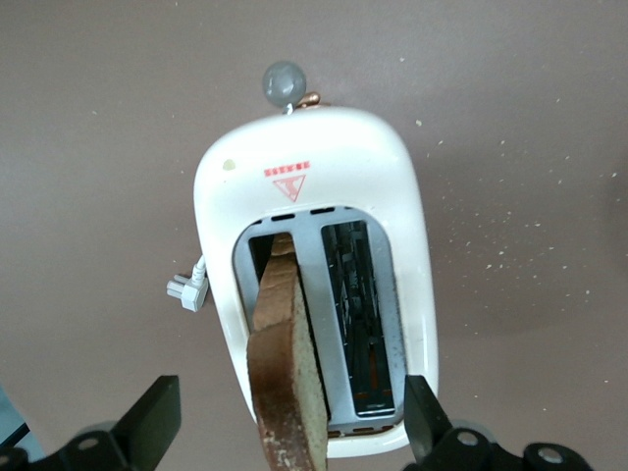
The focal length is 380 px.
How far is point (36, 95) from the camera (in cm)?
35.8
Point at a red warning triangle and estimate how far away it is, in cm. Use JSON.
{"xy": [290, 185], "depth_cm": 19.9}
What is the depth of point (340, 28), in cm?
32.2
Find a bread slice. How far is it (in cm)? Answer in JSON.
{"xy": [287, 390], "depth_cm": 15.7}
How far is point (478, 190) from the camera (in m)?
0.350
